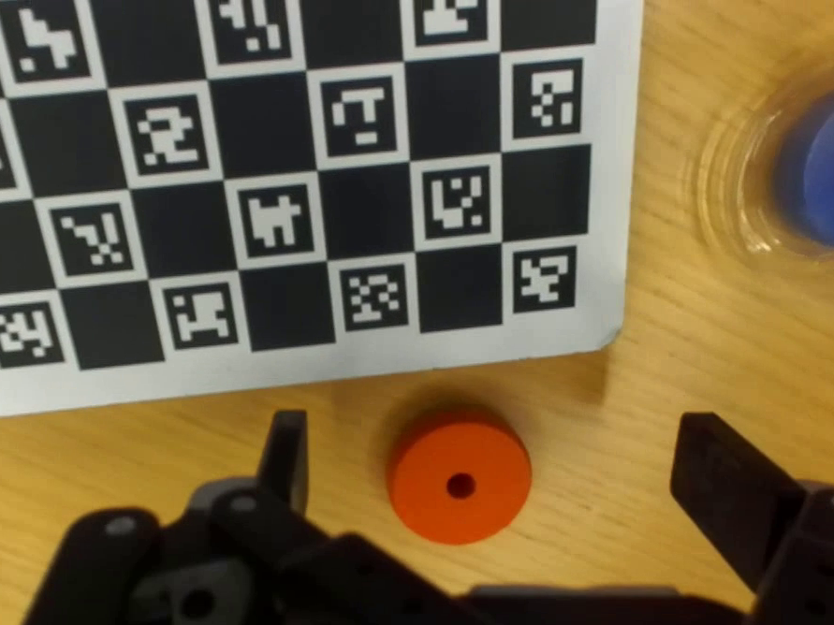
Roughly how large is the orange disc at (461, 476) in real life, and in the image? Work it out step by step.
Physical span ≈ 3.7 cm
Edges: (389, 491), (530, 463)
Apparent span = √((530 - 389)² + (491 - 463)²) = 144 px
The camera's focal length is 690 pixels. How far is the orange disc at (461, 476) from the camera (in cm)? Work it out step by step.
Distance = focal length · physical span / apparent span = 690 · 3.7 / 144 = 17.7 cm
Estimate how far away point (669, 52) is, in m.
0.156
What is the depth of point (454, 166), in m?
0.149
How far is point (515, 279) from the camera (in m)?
0.160
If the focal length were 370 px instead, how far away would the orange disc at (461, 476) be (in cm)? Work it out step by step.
Distance = focal length · physical span / apparent span = 370 · 3.7 / 144 = 9.5 cm
